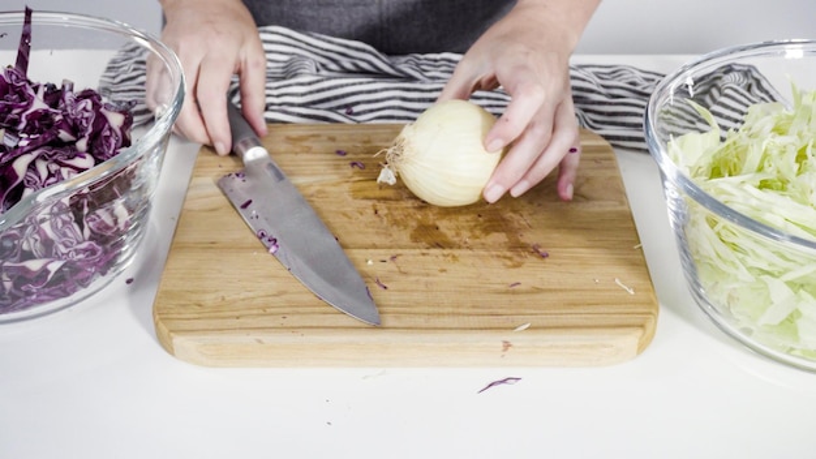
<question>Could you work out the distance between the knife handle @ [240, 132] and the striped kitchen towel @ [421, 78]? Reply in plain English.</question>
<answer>The knife handle @ [240, 132] and the striped kitchen towel @ [421, 78] are 24 cm apart.</answer>
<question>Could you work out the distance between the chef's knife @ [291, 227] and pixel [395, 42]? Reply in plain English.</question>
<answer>The chef's knife @ [291, 227] and pixel [395, 42] are 41 cm apart.</answer>
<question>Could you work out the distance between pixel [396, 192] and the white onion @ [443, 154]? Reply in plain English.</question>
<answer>Pixel [396, 192] and the white onion @ [443, 154] are 8 cm apart.</answer>
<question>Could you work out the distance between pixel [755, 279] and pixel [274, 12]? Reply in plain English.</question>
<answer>Pixel [755, 279] and pixel [274, 12] are 67 cm apart.</answer>
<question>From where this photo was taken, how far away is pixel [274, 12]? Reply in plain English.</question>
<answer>Along the camera's viewing axis, pixel [274, 12] is 152 cm out.</answer>
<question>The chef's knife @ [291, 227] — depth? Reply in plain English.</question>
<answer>The camera is separated from the chef's knife @ [291, 227] by 120 cm.</answer>
